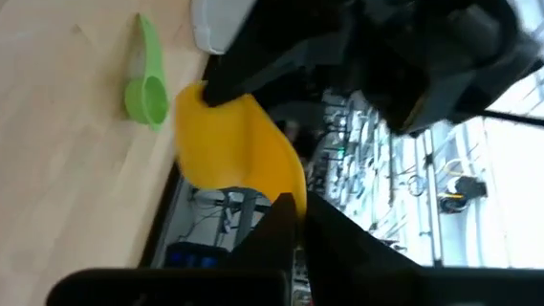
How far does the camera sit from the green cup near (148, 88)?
13.9 inches.
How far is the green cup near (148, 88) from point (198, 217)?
105.9 inches.
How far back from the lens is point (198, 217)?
114.0 inches.
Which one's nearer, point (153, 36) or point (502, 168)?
Point (153, 36).
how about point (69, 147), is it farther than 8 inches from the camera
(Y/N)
Y.
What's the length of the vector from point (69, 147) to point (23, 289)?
4.7 inches.
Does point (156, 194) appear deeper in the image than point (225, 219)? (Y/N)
N.
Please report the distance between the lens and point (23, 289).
9.5 inches.
